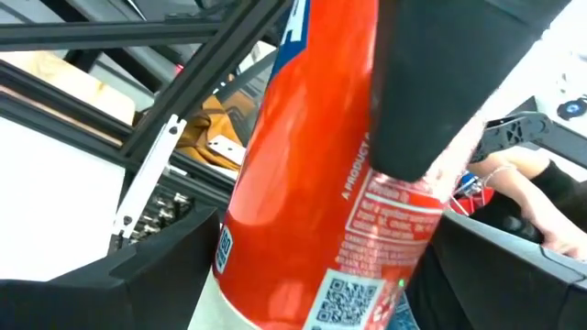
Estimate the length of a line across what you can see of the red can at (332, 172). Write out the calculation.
Physical size ≈ 5.4 cm
Endpoints: (249, 146), (443, 208)
Size in the image = √((443 − 249)² + (208 − 146)²) = 204 px
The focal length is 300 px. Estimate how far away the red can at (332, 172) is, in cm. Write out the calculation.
Distance = focal length × physical size ÷ size in the image = 300 × 5.4 ÷ 204 = 7.9 cm
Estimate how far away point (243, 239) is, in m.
0.08
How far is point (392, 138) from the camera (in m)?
0.06
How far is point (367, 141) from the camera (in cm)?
6.7
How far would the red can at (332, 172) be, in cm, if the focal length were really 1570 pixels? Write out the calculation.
Distance = focal length × physical size ÷ size in the image = 1570 × 5.4 ÷ 204 = 41.6 cm
